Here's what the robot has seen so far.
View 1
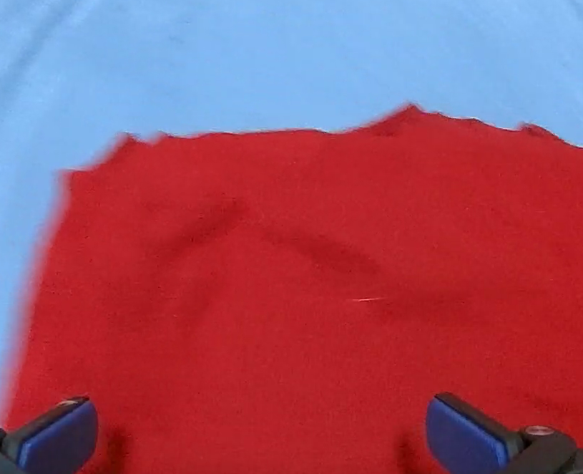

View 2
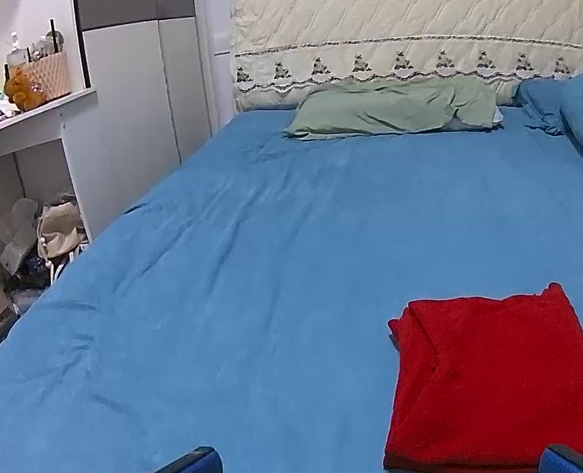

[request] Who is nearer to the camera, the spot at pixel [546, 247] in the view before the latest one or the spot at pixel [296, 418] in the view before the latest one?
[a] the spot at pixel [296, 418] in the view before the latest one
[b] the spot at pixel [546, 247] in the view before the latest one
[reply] a
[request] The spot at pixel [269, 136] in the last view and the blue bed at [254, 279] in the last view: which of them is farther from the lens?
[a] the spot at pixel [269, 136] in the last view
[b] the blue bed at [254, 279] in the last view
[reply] a
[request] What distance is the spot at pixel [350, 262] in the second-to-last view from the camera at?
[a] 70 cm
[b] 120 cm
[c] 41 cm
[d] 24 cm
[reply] d
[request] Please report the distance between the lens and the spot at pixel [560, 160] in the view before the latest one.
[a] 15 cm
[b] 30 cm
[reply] b
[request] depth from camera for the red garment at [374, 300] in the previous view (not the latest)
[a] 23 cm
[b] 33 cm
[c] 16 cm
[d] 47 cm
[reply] a
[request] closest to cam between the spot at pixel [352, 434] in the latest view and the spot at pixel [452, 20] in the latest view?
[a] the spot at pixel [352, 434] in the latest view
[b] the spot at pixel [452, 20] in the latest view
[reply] a
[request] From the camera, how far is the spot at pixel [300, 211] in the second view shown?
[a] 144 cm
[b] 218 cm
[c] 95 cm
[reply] c
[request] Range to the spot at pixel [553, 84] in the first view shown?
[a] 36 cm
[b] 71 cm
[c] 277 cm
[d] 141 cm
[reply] a
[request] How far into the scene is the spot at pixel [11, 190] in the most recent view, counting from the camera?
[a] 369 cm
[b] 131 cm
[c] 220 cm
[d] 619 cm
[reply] b
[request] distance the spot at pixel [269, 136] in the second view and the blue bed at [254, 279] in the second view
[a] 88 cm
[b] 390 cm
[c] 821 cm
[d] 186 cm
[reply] a
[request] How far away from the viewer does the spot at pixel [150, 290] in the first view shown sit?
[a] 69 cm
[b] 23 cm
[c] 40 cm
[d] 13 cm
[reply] b
